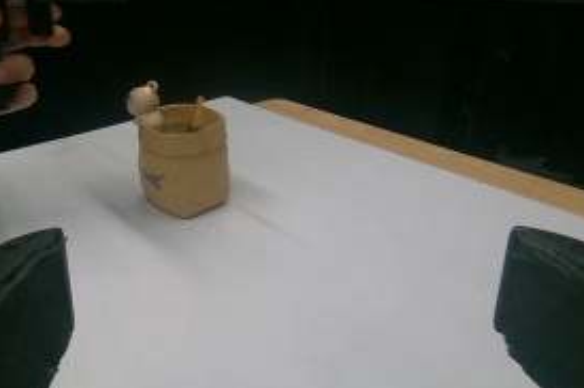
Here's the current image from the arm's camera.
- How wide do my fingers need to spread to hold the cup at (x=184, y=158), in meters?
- Close to 0.07 m.
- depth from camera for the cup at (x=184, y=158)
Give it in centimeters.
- It's about 37 cm away.
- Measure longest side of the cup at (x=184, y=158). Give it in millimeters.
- It's about 104 mm long.
